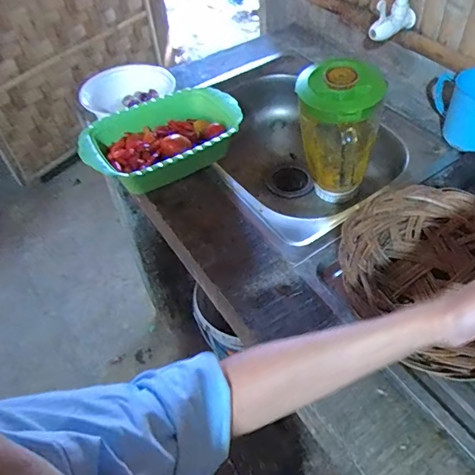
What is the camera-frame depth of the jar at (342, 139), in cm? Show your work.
Edge pixels: (353, 58), (322, 199)
True span parallel to the image plane ≈ 26.4 cm
Span in the image = √((353 - 322)² + (199 - 58)²) = 144 px
Focal length ≈ 430 px
Distance = focal length × true span / span in the image = 430 × 26.4 / 144 = 78.8 cm
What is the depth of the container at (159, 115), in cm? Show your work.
Edge pixels: (85, 164), (238, 102)
True span parallel to the image plane ≈ 28.7 cm
Span in the image = √((238 - 85)² + (164 - 102)²) = 165 px
Distance = focal length × true span / span in the image = 430 × 28.7 / 165 = 74.8 cm
